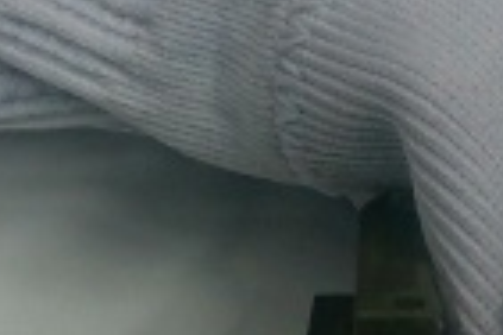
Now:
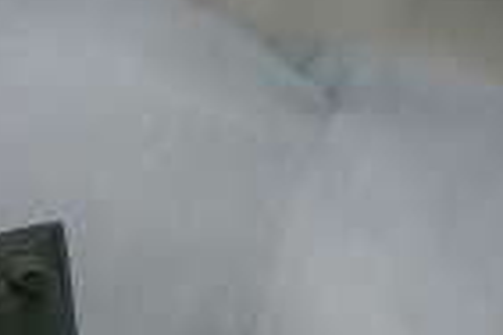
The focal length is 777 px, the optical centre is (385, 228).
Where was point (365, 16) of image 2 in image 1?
out of view
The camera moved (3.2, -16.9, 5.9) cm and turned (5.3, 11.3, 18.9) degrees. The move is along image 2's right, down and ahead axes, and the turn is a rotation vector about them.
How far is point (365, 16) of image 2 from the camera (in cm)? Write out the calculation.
In image 1: out of view, so can't triangulate
Depth by eye ≈ 24.0 cm
